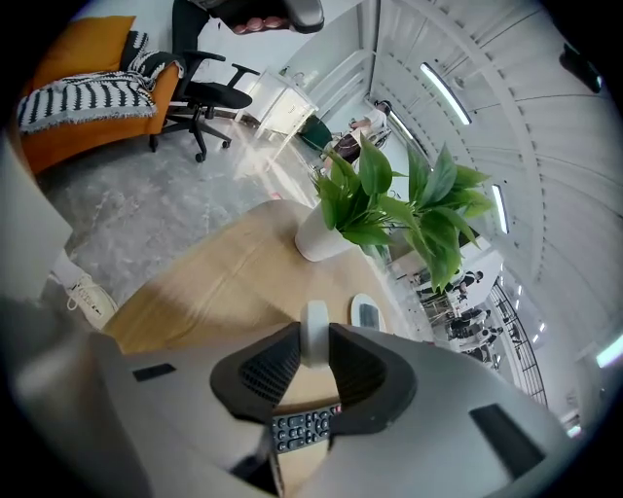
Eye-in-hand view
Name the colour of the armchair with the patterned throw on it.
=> Orange
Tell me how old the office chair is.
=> I can't tell the chair's age from the photo.
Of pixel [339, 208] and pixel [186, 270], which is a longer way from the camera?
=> pixel [339, 208]
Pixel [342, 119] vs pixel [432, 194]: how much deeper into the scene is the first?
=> approx. 339.7 cm
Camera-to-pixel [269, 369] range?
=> approx. 6.8 cm
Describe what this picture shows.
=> A fisheye view past a gripper shows a wooden table with a potted plant and remotes, in a large room with chairs and people in the background.
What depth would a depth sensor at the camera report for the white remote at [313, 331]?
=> approx. 9.8 cm
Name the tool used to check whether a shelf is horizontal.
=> A spirit level
